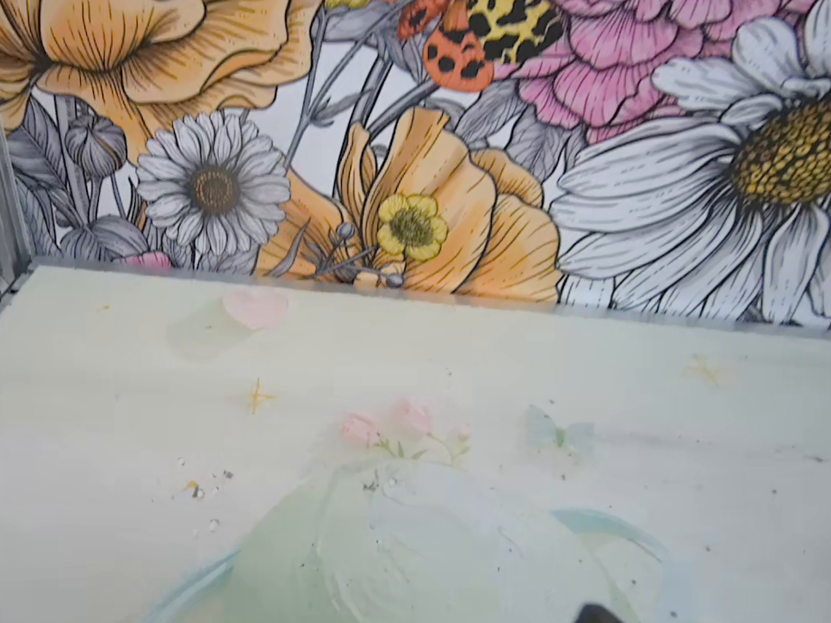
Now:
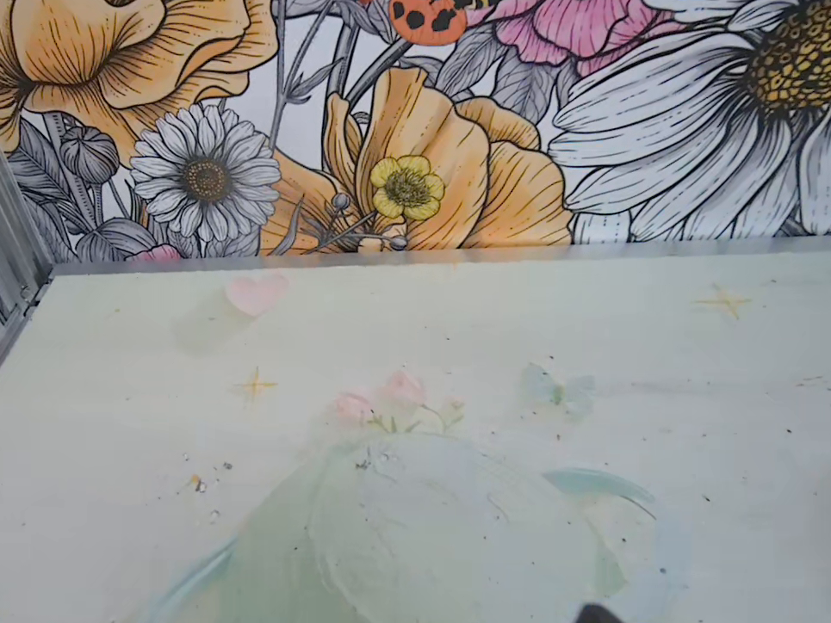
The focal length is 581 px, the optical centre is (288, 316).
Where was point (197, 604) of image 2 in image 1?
[195, 617]
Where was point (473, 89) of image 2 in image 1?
[489, 139]
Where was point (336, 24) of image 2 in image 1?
[370, 55]
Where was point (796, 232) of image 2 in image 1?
[756, 319]
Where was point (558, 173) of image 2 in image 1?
[555, 232]
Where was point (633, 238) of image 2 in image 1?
[613, 305]
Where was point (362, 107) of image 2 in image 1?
[381, 140]
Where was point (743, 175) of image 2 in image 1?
[718, 258]
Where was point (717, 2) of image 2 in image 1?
[715, 94]
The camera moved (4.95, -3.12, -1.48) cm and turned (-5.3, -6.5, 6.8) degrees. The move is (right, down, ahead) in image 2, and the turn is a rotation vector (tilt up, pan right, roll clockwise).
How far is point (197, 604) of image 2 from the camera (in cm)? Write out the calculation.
Match in image 1: (195, 617)
Lens distortion: small, but non-square pixels can throw off triangulation
Depth by eye ≈ 30.0 cm
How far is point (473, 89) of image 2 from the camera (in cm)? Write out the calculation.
Match in image 1: (489, 139)
Lens distortion: small, but non-square pixels can throw off triangulation
Depth by eye ≈ 42.6 cm
